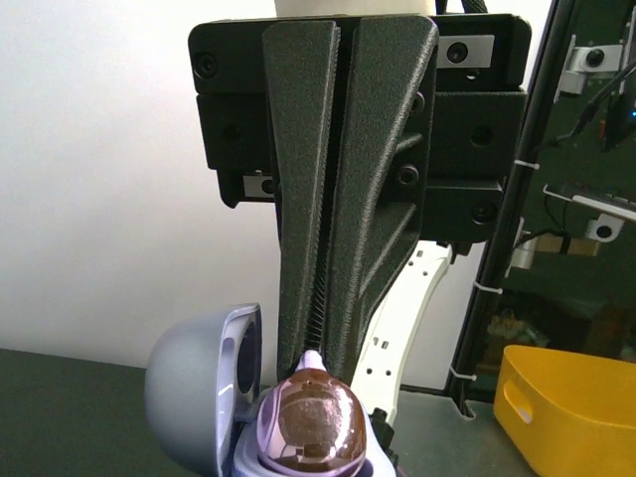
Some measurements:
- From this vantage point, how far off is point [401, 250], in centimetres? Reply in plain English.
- Along the camera's viewing axis, point [401, 250] is 13.1 cm out.
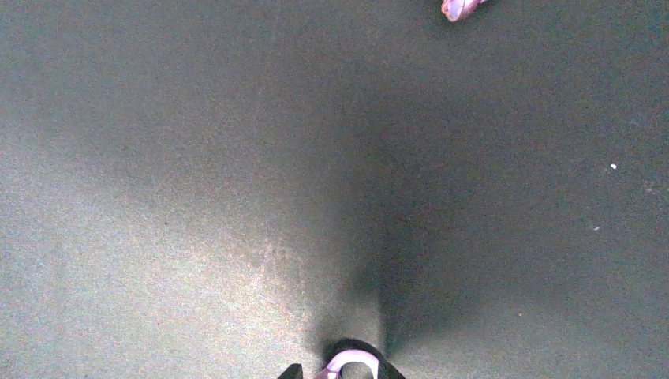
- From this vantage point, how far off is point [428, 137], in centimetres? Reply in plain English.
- Along the camera's viewing axis, point [428, 137] is 10.2 cm out.
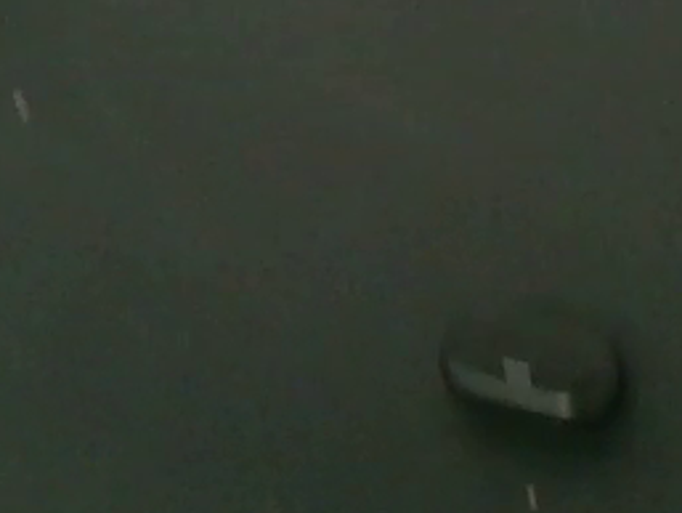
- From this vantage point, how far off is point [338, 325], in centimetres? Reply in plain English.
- Along the camera's viewing axis, point [338, 325] is 46.1 cm out.
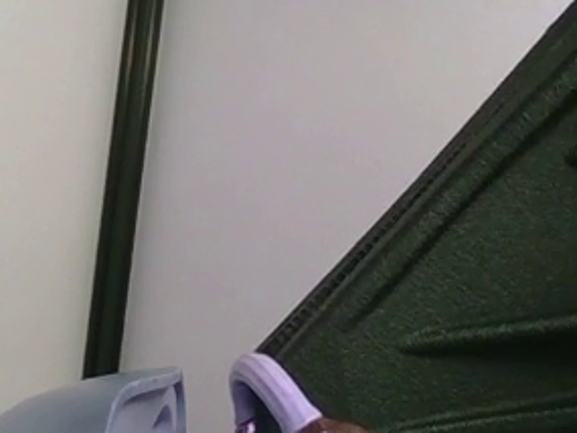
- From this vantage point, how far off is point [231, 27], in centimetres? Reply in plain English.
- Along the camera's viewing axis, point [231, 27] is 89.6 cm out.
